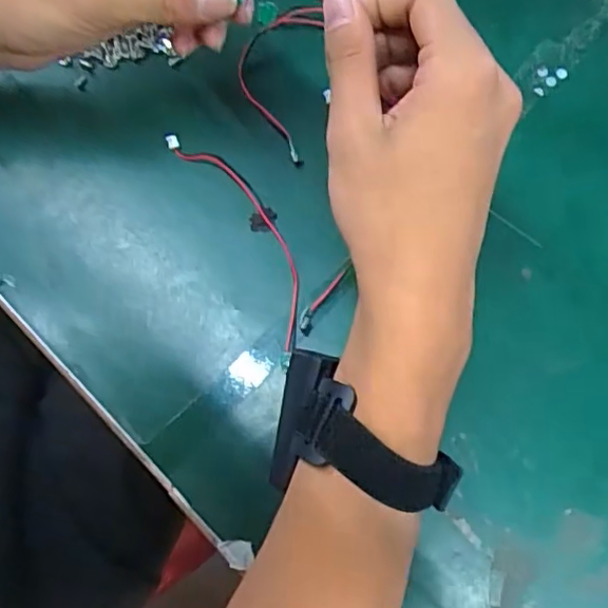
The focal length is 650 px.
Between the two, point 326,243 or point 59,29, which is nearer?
point 59,29

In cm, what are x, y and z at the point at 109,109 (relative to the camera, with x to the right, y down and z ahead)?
(-11.6, -11.6, 38.5)

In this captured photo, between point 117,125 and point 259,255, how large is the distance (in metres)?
0.114

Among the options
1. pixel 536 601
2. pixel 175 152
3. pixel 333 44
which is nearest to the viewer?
pixel 333 44

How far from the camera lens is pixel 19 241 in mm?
374

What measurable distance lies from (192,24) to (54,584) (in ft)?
1.232

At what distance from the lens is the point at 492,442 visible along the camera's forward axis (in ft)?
1.171

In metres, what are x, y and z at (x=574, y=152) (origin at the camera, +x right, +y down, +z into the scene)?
(0.165, -0.092, 0.396)

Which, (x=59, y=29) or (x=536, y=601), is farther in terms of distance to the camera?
(x=536, y=601)

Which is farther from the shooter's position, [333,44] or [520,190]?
[520,190]

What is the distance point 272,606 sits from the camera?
0.274 m

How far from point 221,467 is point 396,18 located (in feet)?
0.778

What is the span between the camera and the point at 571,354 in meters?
0.368

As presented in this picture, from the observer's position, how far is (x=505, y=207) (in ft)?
1.242

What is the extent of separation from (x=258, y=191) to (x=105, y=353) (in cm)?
12.8

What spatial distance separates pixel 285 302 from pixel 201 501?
118 mm

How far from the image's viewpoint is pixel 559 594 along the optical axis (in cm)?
34.2

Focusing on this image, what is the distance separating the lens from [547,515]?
1.144 feet

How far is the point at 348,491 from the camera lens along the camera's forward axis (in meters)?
0.265

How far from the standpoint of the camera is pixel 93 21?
292 millimetres

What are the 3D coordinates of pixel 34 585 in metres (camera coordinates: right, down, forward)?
(-0.186, 0.194, 0.447)

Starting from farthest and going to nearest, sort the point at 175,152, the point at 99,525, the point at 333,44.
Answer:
the point at 99,525
the point at 175,152
the point at 333,44

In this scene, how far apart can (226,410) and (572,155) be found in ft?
0.844
